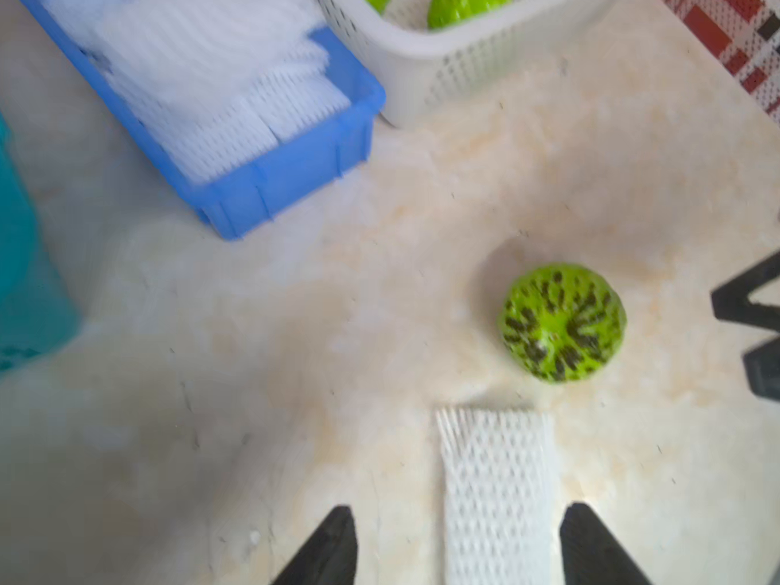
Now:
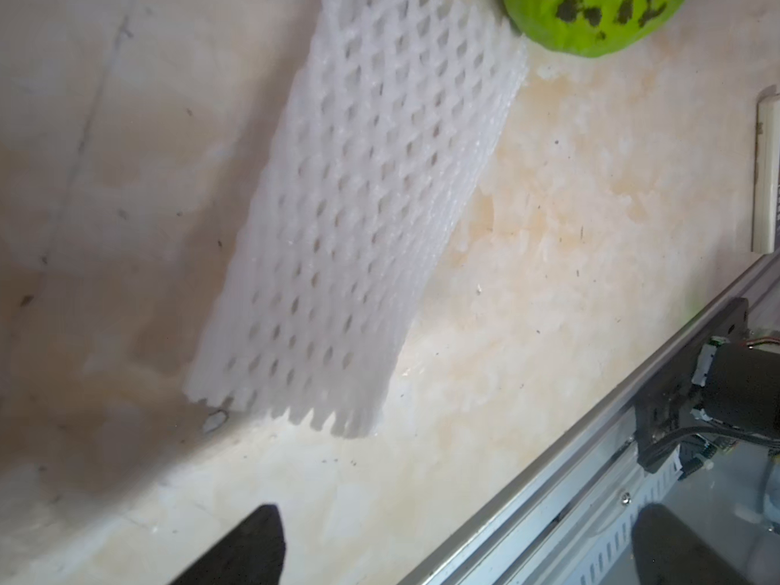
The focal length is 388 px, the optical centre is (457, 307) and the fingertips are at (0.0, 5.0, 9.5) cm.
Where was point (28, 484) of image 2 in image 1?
out of view
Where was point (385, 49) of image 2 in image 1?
[477, 464]
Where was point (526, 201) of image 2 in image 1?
[599, 458]
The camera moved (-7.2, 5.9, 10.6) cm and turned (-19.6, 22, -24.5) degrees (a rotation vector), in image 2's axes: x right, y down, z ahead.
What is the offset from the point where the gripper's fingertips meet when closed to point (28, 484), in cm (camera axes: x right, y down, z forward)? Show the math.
Same point in image 1: out of view, so can't triangulate
Depth ≈ 9.7 cm
Right of the camera ≈ -10.8 cm
Down from the camera ≈ 4.2 cm
From the fingertips = (right, down, depth) - fingertips = (-10.8, 4.2, 9.7) - (0.0, 5.0, 9.5) = (-10.8, -0.8, 0.2) cm
Is that point where the fingertips would close? no
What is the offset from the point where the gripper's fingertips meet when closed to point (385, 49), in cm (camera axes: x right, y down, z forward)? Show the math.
Same point in image 1: (477, 464)
Lens distortion: small, but non-square pixels can throw off triangulation
Depth ≈ 13.2 cm
Right of the camera ≈ -2.4 cm
Down from the camera ≈ -8.3 cm
From the fingertips = (right, down, depth) - fingertips = (-2.4, -8.3, 13.2) - (0.0, 5.0, 9.5) = (-2.4, -13.3, 3.7) cm
Is that point where the fingertips would close? no
